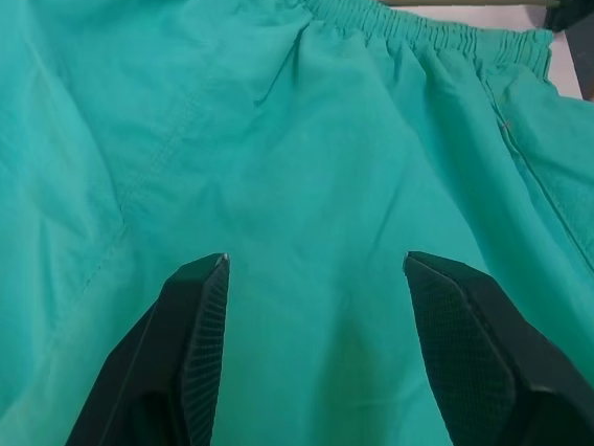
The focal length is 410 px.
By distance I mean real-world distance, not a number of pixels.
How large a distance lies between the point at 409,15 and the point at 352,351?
18.3cm

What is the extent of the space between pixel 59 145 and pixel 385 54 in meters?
0.15

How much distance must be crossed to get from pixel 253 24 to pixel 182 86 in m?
0.05

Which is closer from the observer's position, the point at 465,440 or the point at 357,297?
the point at 465,440

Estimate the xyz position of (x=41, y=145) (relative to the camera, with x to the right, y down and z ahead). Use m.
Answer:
(-0.094, -0.029, 0.148)

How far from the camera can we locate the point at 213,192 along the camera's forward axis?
0.15 m

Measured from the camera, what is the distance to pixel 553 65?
0.837 ft

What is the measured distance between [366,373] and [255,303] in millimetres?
39

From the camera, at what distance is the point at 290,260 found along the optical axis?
5.38 inches

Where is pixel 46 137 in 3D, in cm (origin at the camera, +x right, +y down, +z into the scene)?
(-9.3, -3.2, 15.0)

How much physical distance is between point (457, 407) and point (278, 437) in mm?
53

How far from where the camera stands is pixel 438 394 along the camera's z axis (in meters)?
0.08

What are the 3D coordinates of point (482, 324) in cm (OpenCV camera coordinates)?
(3.1, 1.7, 6.8)

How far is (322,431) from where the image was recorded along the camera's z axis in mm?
110

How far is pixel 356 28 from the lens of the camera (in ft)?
0.69

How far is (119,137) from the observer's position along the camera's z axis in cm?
15.5

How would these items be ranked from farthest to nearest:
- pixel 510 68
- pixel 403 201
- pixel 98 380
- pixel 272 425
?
pixel 510 68
pixel 403 201
pixel 272 425
pixel 98 380

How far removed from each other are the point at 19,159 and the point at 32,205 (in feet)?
0.07

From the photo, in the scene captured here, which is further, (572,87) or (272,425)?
(572,87)

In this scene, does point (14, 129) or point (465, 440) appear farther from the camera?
point (14, 129)

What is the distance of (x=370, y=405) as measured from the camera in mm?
113

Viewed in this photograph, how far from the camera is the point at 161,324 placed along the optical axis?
2.73 inches

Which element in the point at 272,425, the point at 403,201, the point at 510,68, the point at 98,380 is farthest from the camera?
the point at 510,68
